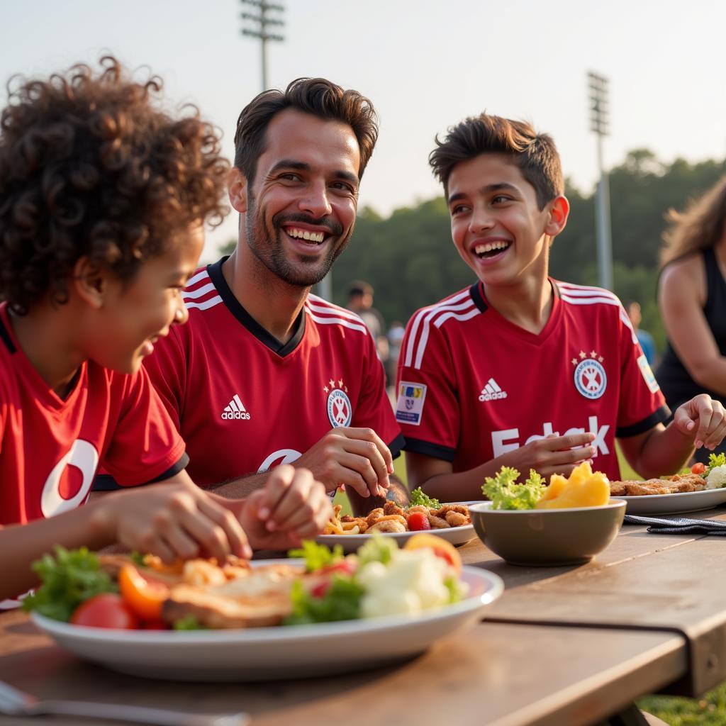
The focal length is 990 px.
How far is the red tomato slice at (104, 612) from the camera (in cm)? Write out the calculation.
Opposite edges: (70, 620), (138, 624)
True size ≈ 9.4 cm
Size in pixels = √((138 − 70)² + (624 − 620)²) = 68 px
Depth = focal length × true size ÷ size in pixels = 990 × 9.4 ÷ 68 = 136.9 cm
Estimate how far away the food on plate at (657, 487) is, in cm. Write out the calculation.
Opposite edges: (610, 490), (705, 481)
True size ≈ 29.9 cm
Size in pixels = √((705 − 610)² + (490 − 481)²) = 95 px
Depth = focal length × true size ÷ size in pixels = 990 × 29.9 ÷ 95 = 311.6 cm
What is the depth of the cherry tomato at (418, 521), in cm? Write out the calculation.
Opposite edges: (407, 521), (429, 521)
True size ≈ 5.7 cm
Size in pixels = 429 − 407 = 22 px
Depth = focal length × true size ÷ size in pixels = 990 × 5.7 ÷ 22 = 256.5 cm
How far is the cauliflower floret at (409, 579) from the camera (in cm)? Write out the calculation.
Opposite edges: (359, 579), (445, 579)
True size ≈ 11.8 cm
Size in pixels = 445 − 359 = 86 px
Depth = focal length × true size ÷ size in pixels = 990 × 11.8 ÷ 86 = 135.8 cm
